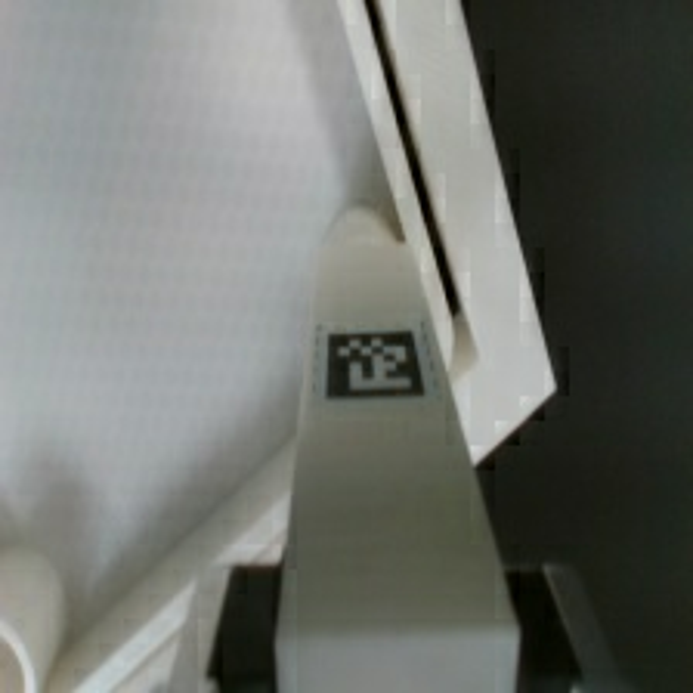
**Question:** Give me the depth of pixel (156, 533). I need it in meters.
**Answer:** Approximately 0.204 metres

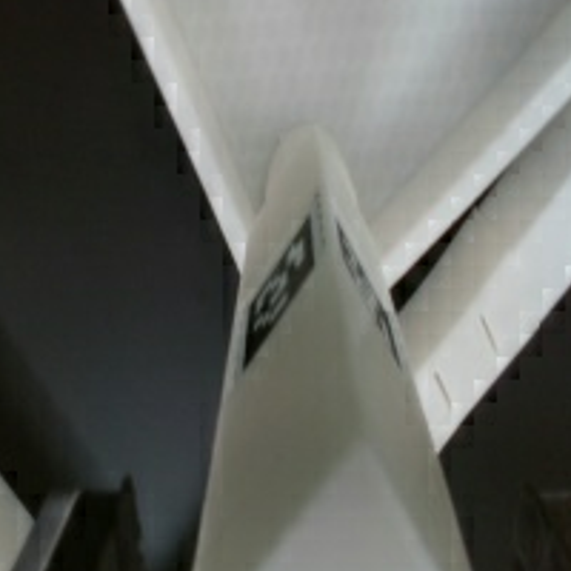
**Question:** Give me the depth of pixel (246, 47). I need it in meters.
**Answer:** Approximately 0.169 metres

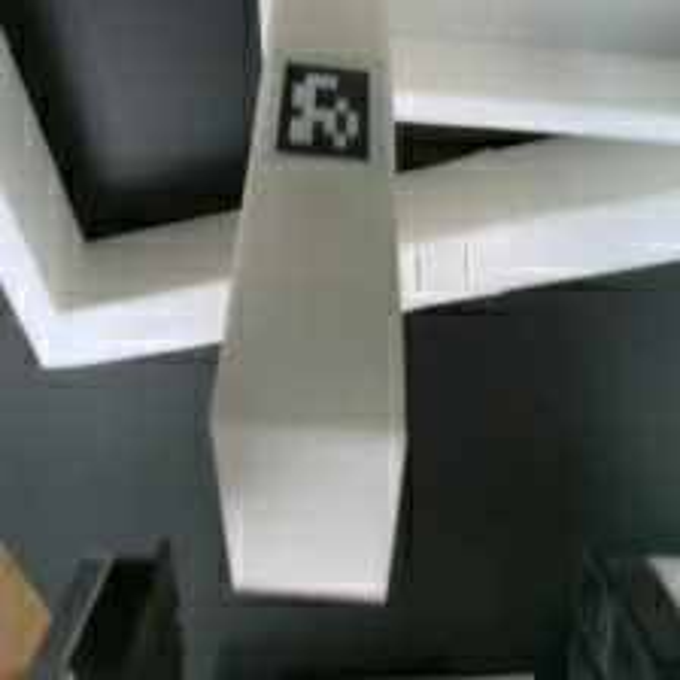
**Question:** Give me the depth of pixel (611, 508). I need it in meters.
**Answer:** Approximately 0.316 metres

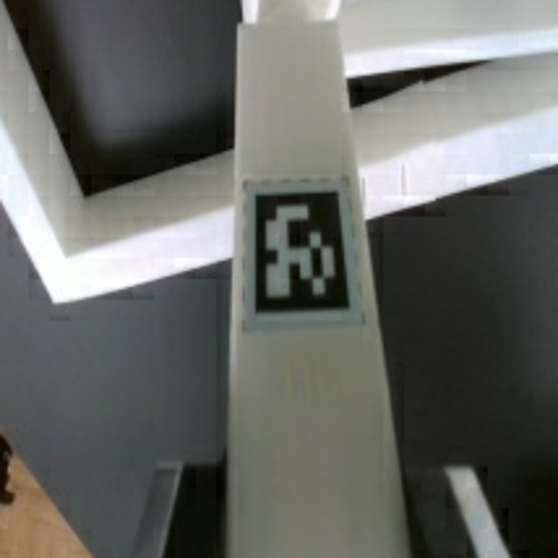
**Question:** Give me the depth of pixel (168, 144). I need it in meters.
**Answer:** Approximately 0.240 metres

